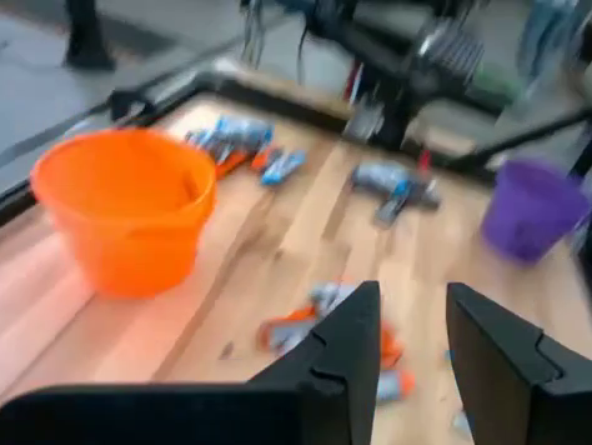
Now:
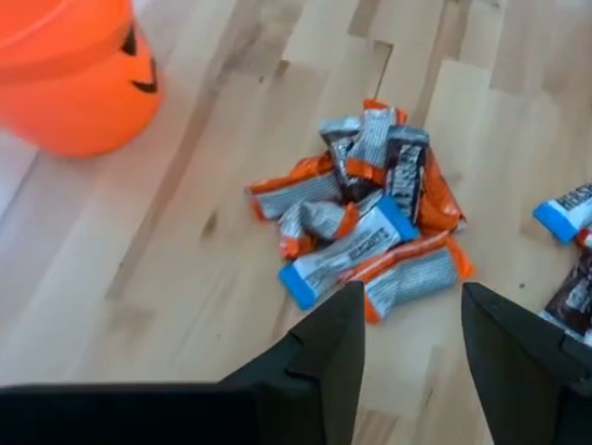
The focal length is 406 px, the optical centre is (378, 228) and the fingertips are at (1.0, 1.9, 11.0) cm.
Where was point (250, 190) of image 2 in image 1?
[265, 324]
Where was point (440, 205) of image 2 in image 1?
[388, 344]
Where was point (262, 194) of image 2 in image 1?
[272, 326]
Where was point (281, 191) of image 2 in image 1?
[284, 326]
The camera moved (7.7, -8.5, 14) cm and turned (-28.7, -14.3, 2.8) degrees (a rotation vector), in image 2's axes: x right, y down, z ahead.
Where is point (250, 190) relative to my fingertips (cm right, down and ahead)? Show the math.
Match in image 1: (265, 324)
Lens distortion: small
Corrected for the turn = (265, 324) rotated by (28.7, 14.3, -2.8) degrees = (370, 118)
Parallax in x = 370 − 250 = 120 px
Pixels from centre = 370 − 378 = -8 px
Depth = (focal length × move right − pixels from centre × move ahead) ÷ parallax = (406 × 7.7 − (-8) × 14) ÷ 120 = (3126.2 − (-112)) ÷ 120 = 3238.2 ÷ 120 = 27.0 cm
Right of the camera = (x − centre x) × depth ÷ focal length = (250 − 378) × 27.0 ÷ 406 = -8.5 cm
Down from the camera = (y − centre y) × depth ÷ focal length = (190 − 228) × 27.0 ÷ 406 = -2.5 cm
From the fingertips = (right, down, depth) − fingertips = (-8.5, -2.5, 27.0) − (1.0, 1.9, 11.0) = (-9.5, -4.4, 16.0) cm
Between the fingers? no
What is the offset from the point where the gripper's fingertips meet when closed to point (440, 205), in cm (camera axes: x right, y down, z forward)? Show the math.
Match in image 1: (388, 344)
Lens distortion: small
Corrected for the turn = (388, 344) rotated by (28.7, 14.3, -2.8) degrees = (494, 132)
Parallax in y = 132 − 205 = -73 px
Pixels from centre = 132 − 228 = -96 px
Depth = (focal length × move down − pixels from centre × move ahead) ÷ parallax = (406 × (-8.5) − (-96) × 14) ÷ (-73) = (-3451 − (-1344)) ÷ (-73) = -2107 ÷ (-73) = 28.9 cm
Right of the camera = (x − centre x) × depth ÷ focal length = (440 − 378) × 28.9 ÷ 406 = 4.4 cm
Down from the camera = (y − centre y) × depth ÷ focal length = (205 − 228) × 28.9 ÷ 406 = -1.6 cm
From the fingertips = (right, down, depth) − fingertips = (4.4, -1.6, 28.9) − (1.0, 1.9, 11.0) = (3.4, -3.5, 17.9) cm
Between the fingers? no
